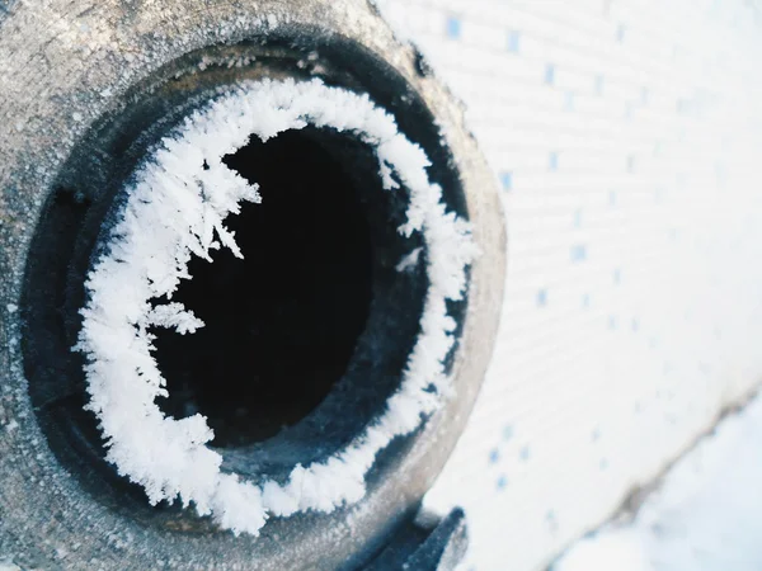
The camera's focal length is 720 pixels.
The estimated depth of the dark hole near x=273, y=297 from the camera is 0.196 meters.
The estimated depth of the point at x=133, y=23 from the camera is 0.128 meters.
distance from the point at x=319, y=100 to the dark hole near x=273, y=297 is roughly 0.066 meters
Looking at the point at x=324, y=278 and the point at x=319, y=100, the camera sits closer to the point at x=319, y=100.
The camera is separated from the point at x=24, y=392 by 0.127 meters.
